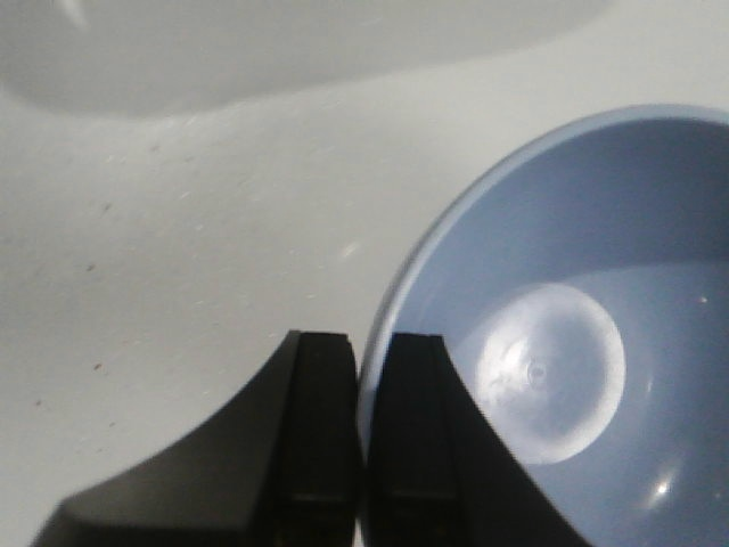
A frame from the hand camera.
From the camera's point of view, which is nearer: the spot at column 601, row 419 or the spot at column 218, row 291?
It looks like the spot at column 601, row 419 is nearer.
What is the distance between the camera and the spot at column 60, row 418, in centimeters?
Somewhere near 20.8 centimetres.
Judge whether the spot at column 223, row 328 lies more than 10 centimetres away from the camera. True or false?
True.
